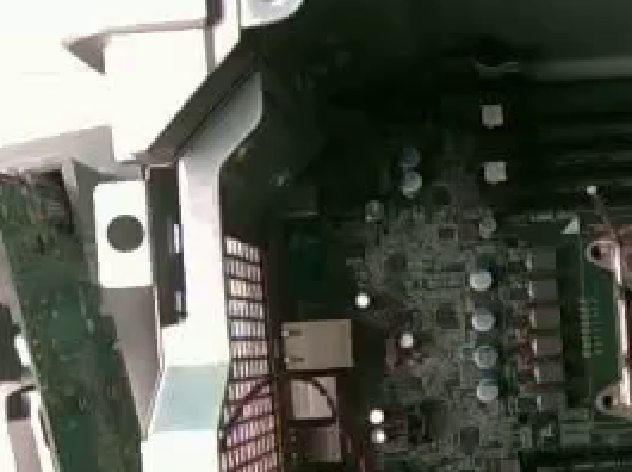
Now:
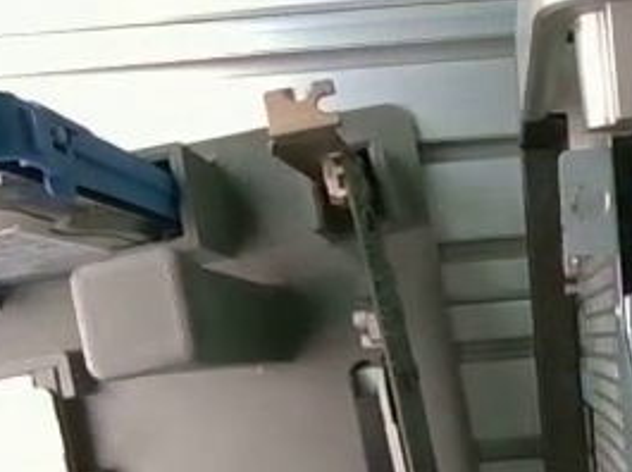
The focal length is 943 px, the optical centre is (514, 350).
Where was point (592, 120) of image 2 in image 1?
[118, 152]
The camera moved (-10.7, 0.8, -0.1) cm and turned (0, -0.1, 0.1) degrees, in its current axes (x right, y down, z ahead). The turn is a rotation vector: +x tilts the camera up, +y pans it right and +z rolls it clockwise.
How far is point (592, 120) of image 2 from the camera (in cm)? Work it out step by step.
Match in image 1: (118, 152)
Lens distortion: small
With the camera's turn undone = (118, 152) rotated by (0, 0.1, -0.1) degrees = (120, 153)
Shift in x = 120 − 592 = -472 px
Pixels from centre = 120 − 514 = -394 px
Depth = (focal length × move right − pixels from centre × move ahead) / shift = (943 × (-10.7) − (-394) × (-0.1)) / (-472) = (-10090.1 − 39.4) / (-472) = -10129.5 / (-472) = 21.5 cm
